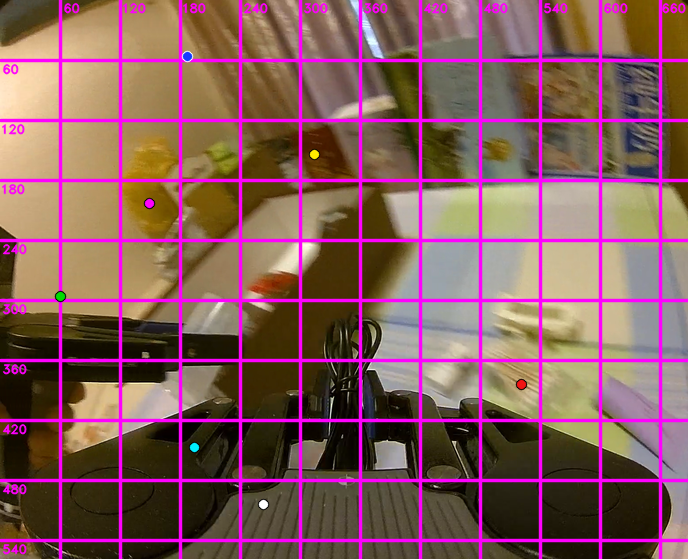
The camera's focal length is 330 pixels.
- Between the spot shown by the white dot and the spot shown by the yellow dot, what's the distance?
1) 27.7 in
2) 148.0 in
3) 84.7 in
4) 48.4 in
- 1)
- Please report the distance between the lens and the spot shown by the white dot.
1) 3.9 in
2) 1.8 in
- 2)
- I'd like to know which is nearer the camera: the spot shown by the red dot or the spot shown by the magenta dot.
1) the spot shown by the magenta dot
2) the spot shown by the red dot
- 2)
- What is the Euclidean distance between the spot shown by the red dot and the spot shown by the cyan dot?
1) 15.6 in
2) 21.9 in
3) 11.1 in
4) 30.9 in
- 3)
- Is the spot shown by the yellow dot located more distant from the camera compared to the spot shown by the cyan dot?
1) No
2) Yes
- 2)
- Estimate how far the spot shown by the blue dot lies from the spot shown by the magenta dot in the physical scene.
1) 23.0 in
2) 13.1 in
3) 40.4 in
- 3)
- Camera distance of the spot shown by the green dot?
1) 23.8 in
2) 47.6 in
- 2)
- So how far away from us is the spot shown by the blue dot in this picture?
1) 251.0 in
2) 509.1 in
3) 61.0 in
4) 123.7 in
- 3)
